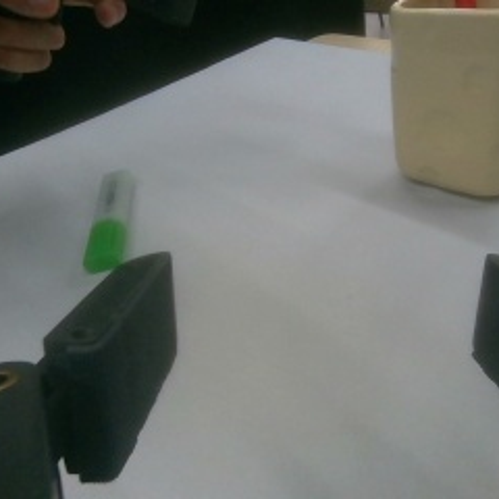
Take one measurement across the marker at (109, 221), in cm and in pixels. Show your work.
Physical span ≈ 2.7 cm
Edges: (93, 218), (128, 225)
Apparent span = √((128 − 93)² + (225 − 218)²) = 36 px
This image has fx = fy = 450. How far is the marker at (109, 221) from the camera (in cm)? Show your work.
Distance = focal length × physical span / apparent span = 450 × 2.7 / 36 = 33.8 cm
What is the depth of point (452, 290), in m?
0.233
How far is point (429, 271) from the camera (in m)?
0.246
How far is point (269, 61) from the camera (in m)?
0.571
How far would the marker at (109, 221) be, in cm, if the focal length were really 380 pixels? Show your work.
Distance = focal length × physical span / apparent span = 380 × 2.7 / 36 = 28.5 cm
